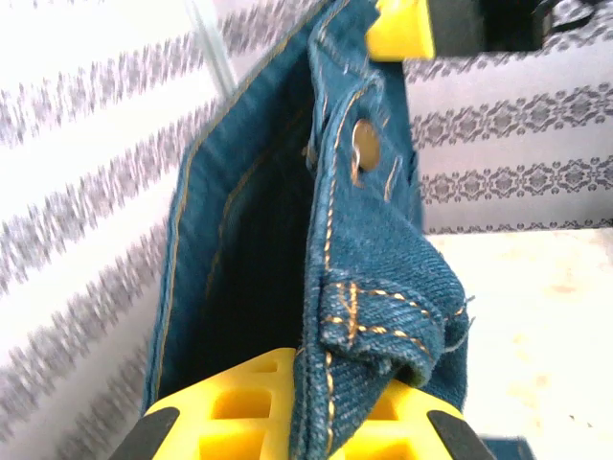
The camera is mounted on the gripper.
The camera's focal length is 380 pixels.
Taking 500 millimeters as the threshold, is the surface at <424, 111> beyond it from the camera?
Yes.
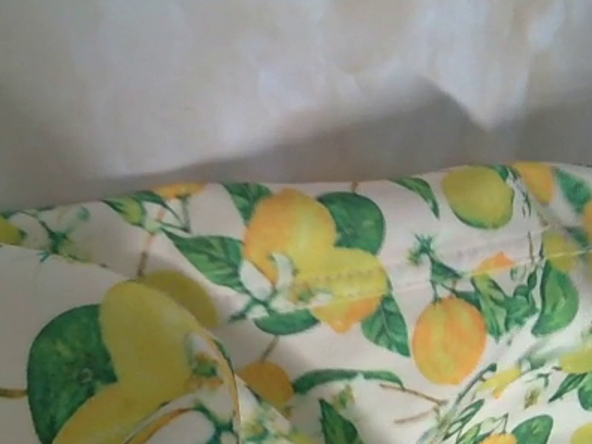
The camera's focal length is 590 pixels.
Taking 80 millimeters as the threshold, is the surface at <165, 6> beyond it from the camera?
Yes.
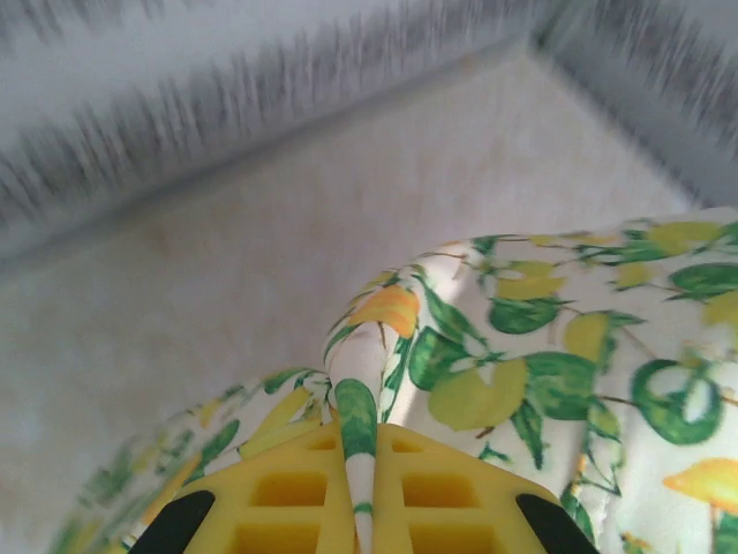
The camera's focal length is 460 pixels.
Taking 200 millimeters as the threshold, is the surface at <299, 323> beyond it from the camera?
Yes.
